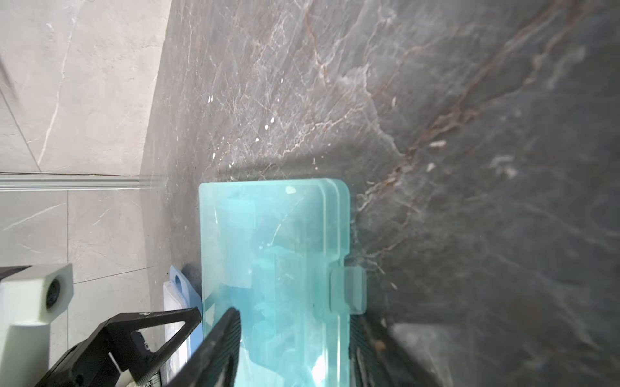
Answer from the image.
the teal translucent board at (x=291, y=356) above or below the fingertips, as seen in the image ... Below.
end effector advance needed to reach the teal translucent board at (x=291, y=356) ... 1.4 cm.
